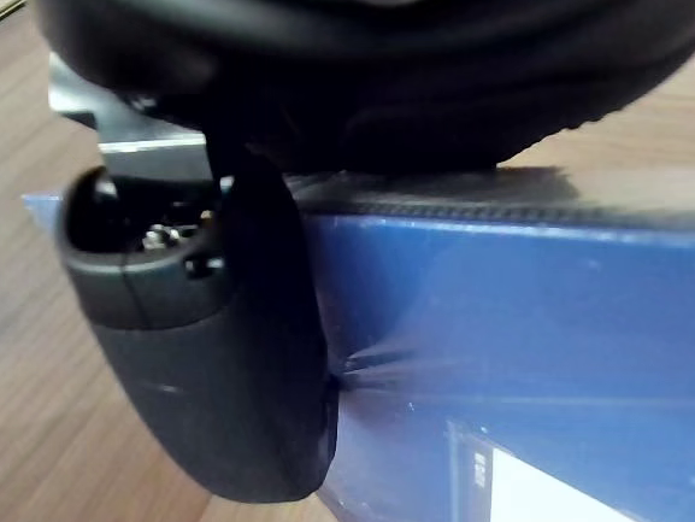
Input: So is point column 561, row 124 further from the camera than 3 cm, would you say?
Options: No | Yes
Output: Yes
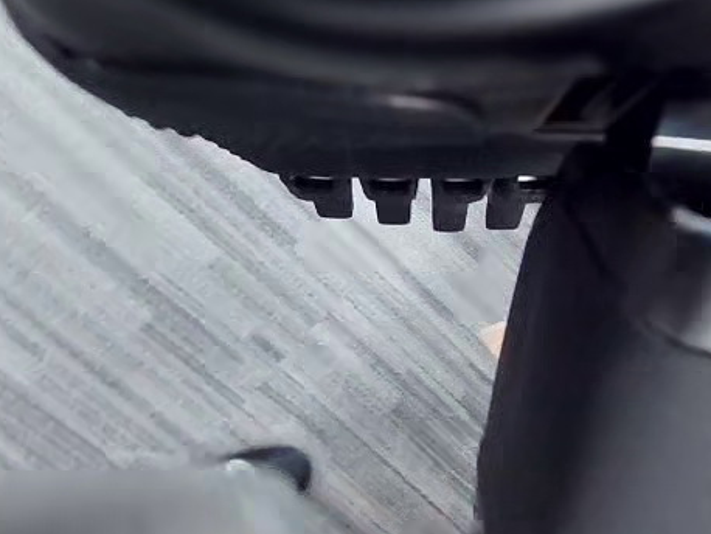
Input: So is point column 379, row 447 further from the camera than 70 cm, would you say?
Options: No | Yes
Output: No
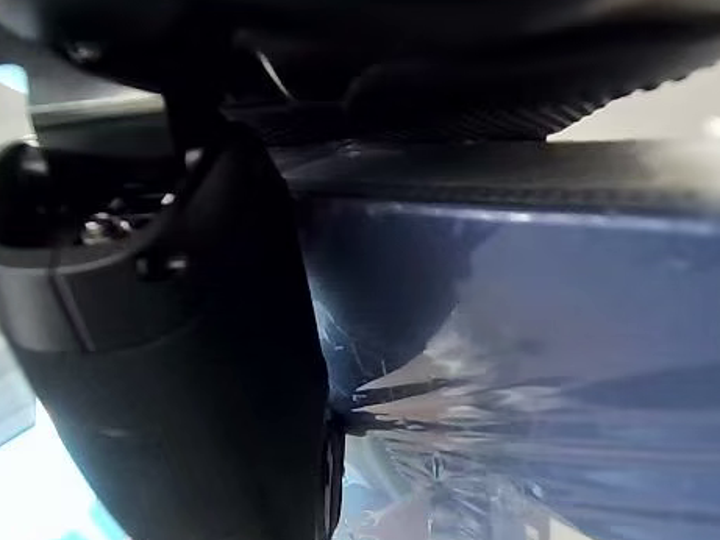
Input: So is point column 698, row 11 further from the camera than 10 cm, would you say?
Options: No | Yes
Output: No
